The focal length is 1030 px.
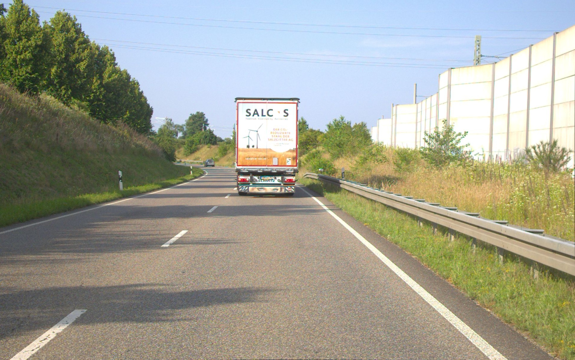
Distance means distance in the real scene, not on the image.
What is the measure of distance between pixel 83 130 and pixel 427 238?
51.5 metres

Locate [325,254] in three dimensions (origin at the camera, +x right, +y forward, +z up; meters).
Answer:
(0.65, 16.51, -1.25)

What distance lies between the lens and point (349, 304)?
1096 cm

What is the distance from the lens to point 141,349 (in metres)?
8.25

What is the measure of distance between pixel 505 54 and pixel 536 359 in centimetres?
5917

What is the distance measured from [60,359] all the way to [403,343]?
111 inches

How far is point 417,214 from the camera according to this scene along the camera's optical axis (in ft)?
80.1

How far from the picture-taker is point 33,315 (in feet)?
32.2

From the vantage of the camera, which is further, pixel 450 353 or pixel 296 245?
pixel 296 245

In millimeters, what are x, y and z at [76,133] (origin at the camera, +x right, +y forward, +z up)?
(-12776, 62611, 2606)

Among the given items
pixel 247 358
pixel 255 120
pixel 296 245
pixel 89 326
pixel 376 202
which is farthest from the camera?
pixel 255 120

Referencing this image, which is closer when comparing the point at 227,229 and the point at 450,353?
the point at 450,353

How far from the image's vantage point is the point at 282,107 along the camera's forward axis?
40.9 meters

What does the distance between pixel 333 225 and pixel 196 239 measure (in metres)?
5.30

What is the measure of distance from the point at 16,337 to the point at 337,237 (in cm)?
1193

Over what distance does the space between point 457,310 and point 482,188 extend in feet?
55.5

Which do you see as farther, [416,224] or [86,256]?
[416,224]

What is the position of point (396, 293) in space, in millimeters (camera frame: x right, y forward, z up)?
(1271, 11768, -1329)

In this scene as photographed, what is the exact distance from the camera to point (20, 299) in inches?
434

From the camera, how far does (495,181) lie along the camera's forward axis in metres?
28.8

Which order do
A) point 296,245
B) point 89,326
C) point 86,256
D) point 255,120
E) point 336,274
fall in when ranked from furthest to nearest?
point 255,120 > point 296,245 > point 86,256 > point 336,274 > point 89,326

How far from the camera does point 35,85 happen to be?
6576 cm

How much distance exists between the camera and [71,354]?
7958mm
